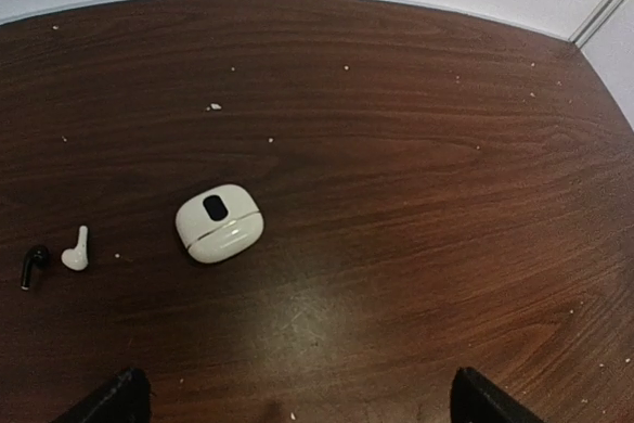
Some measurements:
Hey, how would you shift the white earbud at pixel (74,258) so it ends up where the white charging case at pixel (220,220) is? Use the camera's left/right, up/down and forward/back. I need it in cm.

9.6 centimetres right, 2.5 centimetres up and 1.9 centimetres forward

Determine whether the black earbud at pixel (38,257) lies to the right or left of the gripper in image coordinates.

left

